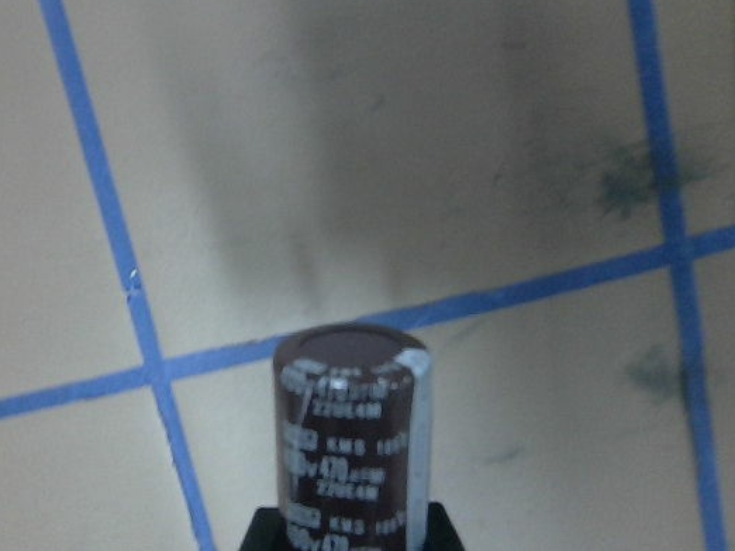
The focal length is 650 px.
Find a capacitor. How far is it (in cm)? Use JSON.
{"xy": [349, 381], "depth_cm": 11.8}
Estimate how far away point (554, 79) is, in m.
0.277
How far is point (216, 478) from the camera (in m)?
0.321
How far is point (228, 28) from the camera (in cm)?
28.1
